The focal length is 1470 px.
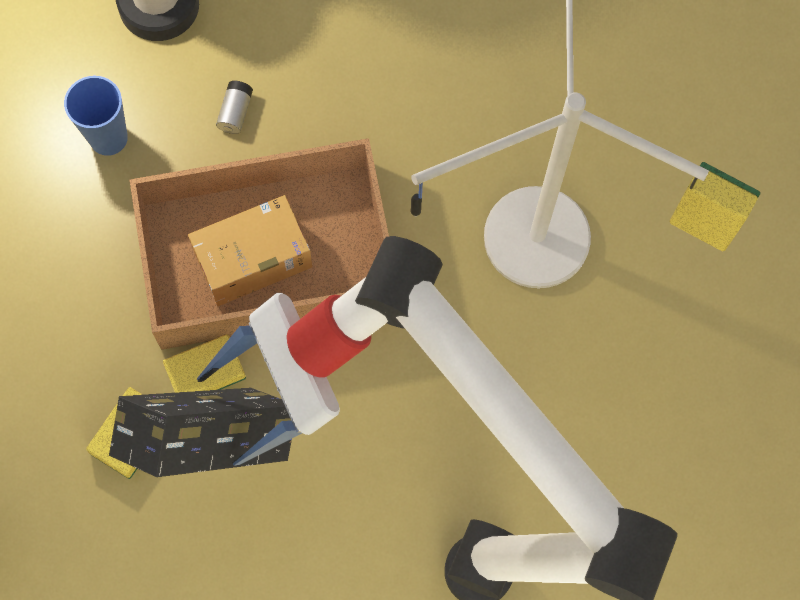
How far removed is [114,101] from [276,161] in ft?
0.73

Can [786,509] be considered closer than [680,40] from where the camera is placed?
Yes

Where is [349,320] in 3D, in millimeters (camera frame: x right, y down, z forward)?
(-49, 20, 1414)

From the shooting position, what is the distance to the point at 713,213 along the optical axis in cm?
154.2

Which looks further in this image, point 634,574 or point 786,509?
point 786,509

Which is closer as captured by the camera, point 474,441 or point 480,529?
point 480,529

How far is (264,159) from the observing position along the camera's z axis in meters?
1.82

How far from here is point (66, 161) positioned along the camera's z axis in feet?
6.23

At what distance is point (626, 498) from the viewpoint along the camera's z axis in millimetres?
1774

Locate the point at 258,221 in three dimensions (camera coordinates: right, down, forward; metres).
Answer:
(-0.173, -0.096, 1.804)

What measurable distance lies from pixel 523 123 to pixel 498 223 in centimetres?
15.0

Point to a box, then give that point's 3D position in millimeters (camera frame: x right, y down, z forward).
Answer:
(251, 250), at (-181, -60, 1793)

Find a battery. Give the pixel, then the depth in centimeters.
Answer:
(234,107), 189.0 centimeters

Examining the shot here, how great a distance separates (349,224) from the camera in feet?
6.15

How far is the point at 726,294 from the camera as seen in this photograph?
1854mm

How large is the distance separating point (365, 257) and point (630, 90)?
420 millimetres

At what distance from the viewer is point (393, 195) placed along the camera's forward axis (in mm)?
1890

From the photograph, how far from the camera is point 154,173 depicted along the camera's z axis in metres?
1.90

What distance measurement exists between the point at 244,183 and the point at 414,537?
497mm
